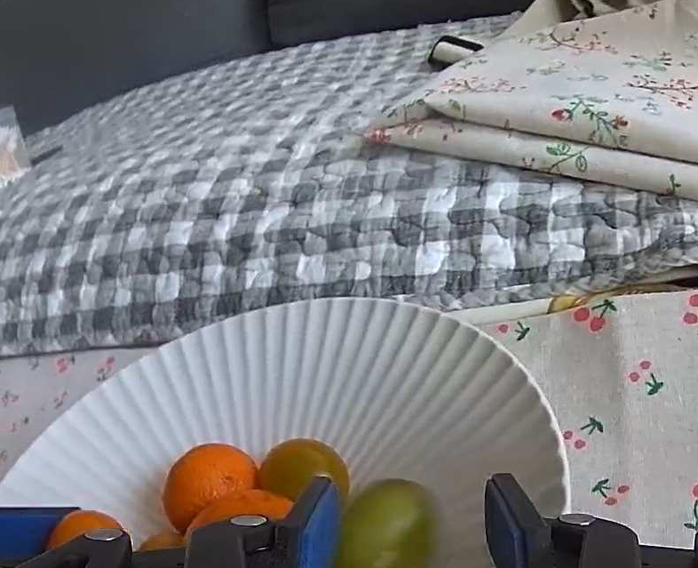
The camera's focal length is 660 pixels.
Input: Looking at this photo, what's the depth of the white plate at (323, 358)?
(a) 16 inches
(b) 10 inches
Output: b
Input: Estimate how far from the lens pixel (614, 252) is.
(a) 10 inches
(b) 17 inches
Output: a
Input: Which of pixel (19, 61) and pixel (591, 432) is at the greater distance from the camera?
(a) pixel (19, 61)
(b) pixel (591, 432)
Output: a
Input: Tell me the distance from the viewpoint to pixel (419, 198).
(a) 7 inches
(b) 13 inches
Output: b
Input: Estimate how far from the lens pixel (552, 90) is.
(a) 13 inches
(b) 20 inches
(c) 50 inches
(d) 32 inches
Output: a
Input: If I'm looking through this camera, how far away is pixel (695, 172)?
(a) 2 inches
(b) 6 inches
(c) 4 inches
(d) 10 inches
Output: d
Input: Camera distance of pixel (256, 223)?
(a) 14 inches
(b) 4 inches
(c) 7 inches
Output: a
